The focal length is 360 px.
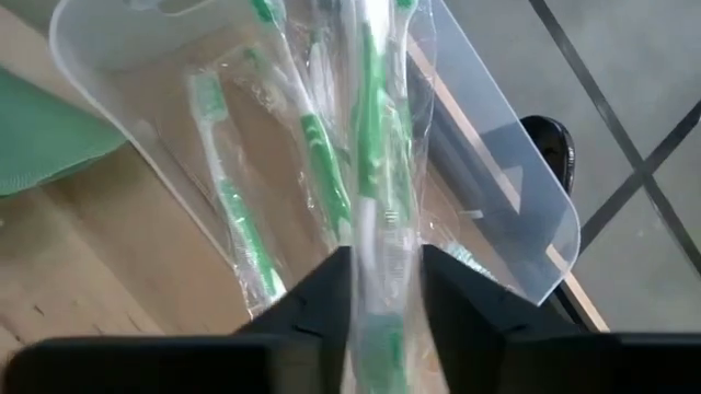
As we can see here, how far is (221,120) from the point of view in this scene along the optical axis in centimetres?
19.0

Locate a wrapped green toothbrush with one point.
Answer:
(377, 219)

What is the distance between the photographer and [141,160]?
184 millimetres

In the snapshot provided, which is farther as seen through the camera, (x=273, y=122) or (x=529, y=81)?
(x=529, y=81)

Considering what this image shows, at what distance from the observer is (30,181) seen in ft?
0.445

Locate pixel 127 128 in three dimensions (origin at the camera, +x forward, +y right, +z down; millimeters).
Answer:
(180, -118, -35)

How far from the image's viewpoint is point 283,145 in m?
0.197

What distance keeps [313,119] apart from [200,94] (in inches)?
3.24

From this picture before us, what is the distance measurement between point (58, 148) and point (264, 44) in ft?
0.365

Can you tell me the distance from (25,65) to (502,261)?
0.882ft

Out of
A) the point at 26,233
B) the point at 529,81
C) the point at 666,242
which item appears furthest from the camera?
the point at 666,242

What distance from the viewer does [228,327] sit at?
0.623ft

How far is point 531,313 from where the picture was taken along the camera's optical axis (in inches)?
2.50

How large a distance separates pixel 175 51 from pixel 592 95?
70.43 inches

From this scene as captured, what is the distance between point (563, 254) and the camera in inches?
7.41

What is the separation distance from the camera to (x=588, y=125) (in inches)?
59.48

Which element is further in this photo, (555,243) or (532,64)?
(532,64)

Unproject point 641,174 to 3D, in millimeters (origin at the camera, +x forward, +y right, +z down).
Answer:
(1598, 1292, -99)
